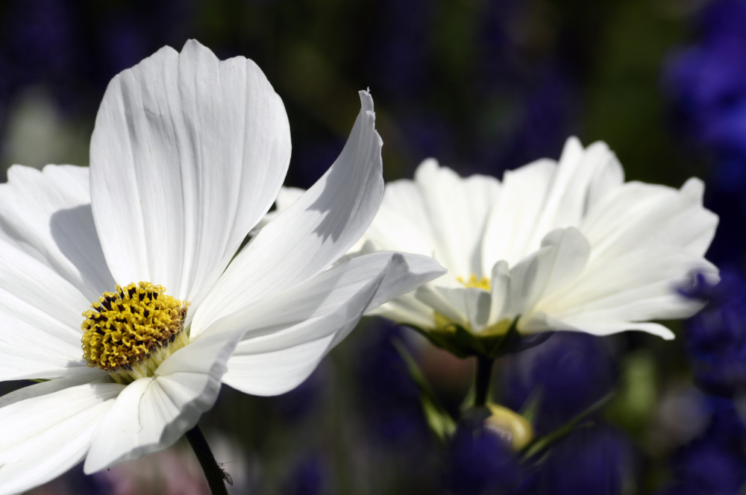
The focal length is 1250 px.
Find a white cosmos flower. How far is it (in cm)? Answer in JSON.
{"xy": [544, 246], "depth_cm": 17.7}
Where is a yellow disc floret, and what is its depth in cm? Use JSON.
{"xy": [132, 328], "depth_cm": 17.4}
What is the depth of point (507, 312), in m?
0.18
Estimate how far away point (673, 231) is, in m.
0.19
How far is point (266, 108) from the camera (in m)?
0.18
